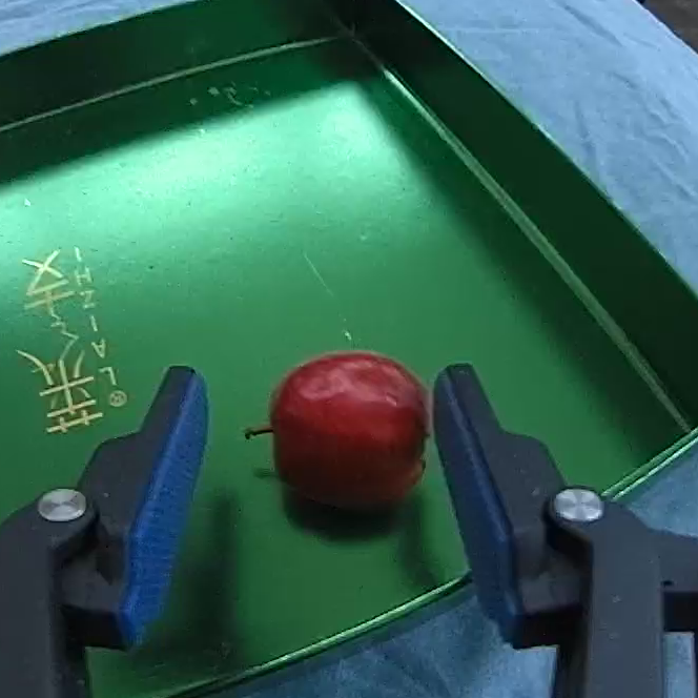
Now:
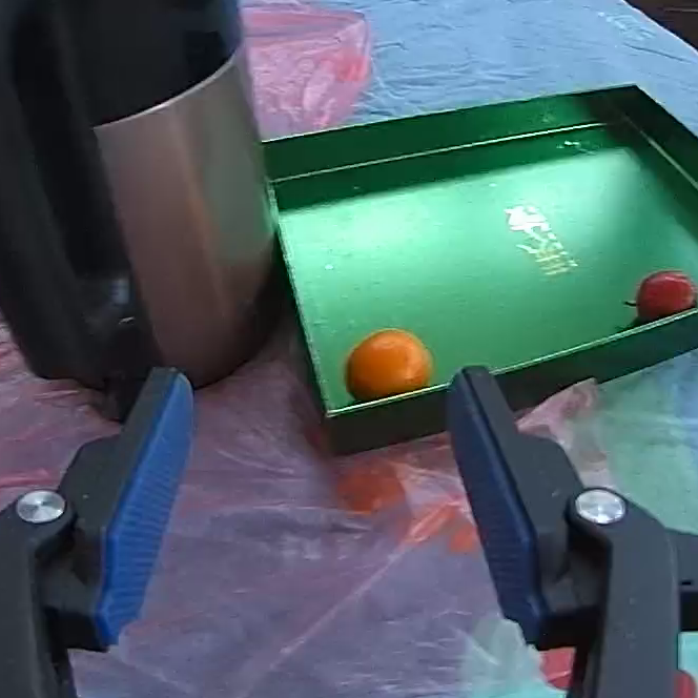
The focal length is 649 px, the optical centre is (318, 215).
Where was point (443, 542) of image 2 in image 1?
out of view
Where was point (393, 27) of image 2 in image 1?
out of view
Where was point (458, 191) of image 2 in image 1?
out of view
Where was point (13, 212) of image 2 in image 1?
out of view
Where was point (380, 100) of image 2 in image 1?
out of view
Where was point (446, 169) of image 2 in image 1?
out of view
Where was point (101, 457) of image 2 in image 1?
on the gripper
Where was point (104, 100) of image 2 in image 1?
out of view
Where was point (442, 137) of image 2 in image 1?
out of view
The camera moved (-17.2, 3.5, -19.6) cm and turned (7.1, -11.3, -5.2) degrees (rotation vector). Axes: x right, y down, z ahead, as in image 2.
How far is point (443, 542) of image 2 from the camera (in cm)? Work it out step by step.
In image 1: out of view, so can't triangulate
Estimated depth ≈ 22.1 cm
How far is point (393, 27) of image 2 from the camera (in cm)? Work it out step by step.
In image 1: out of view, so can't triangulate
Estimated depth ≈ 62.5 cm
